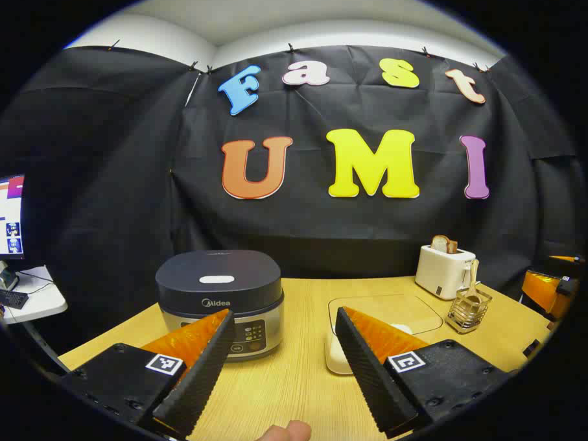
Behind the wooden table at column 290, row 379, at a greater camera distance, sits the white toaster at column 444, row 269, by 0.231 metres.
When the spot at pixel column 140, row 161 and the rice cooker at column 220, row 296 are compared by distance to the camera, the closer is the rice cooker at column 220, row 296.
Seen from the camera, the spot at pixel column 205, row 284 lies at a depth of 0.231 metres.
Of the spot at pixel column 290, row 368 and the spot at pixel column 391, row 265, the one with the larger depth is the spot at pixel column 391, row 265.
The real-world distance between the wooden table at column 290, row 379 and the rice cooker at column 220, row 296 is approximately 0.188 metres.
Between the spot at pixel column 329, row 305 and the spot at pixel column 359, row 235, the nearer to the camera turns out to be the spot at pixel column 329, row 305.
The depth of the spot at pixel column 371, row 138 is 0.640 metres.
